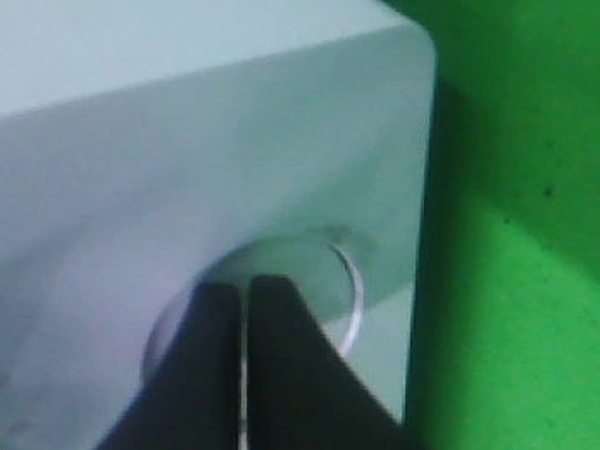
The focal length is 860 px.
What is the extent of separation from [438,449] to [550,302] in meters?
0.047

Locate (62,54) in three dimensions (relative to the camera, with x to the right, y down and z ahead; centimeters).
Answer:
(-2.9, -2.1, 10.3)

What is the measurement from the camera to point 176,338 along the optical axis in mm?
101

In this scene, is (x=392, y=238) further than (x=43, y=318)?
Yes

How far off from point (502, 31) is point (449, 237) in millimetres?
38

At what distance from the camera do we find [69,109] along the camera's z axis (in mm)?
96

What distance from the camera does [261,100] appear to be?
107 millimetres

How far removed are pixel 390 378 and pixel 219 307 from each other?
44 mm

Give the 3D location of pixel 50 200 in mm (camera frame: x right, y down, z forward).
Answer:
(-29, -3, 98)

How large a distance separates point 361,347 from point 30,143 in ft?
0.207

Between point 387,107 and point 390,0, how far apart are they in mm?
39

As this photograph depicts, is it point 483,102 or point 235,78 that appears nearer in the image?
point 235,78

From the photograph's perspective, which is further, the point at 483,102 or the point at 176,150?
the point at 483,102

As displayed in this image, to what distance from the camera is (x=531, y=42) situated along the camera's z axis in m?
0.125

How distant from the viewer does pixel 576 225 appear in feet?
0.415

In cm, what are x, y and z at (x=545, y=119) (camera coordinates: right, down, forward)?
(3.5, -1.5, 12.6)

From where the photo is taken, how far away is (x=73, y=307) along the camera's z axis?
0.106m

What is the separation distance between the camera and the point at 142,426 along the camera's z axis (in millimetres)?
83

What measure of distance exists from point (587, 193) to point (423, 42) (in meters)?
0.031

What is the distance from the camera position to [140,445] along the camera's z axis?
0.260 feet

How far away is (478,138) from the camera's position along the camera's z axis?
5.47 inches
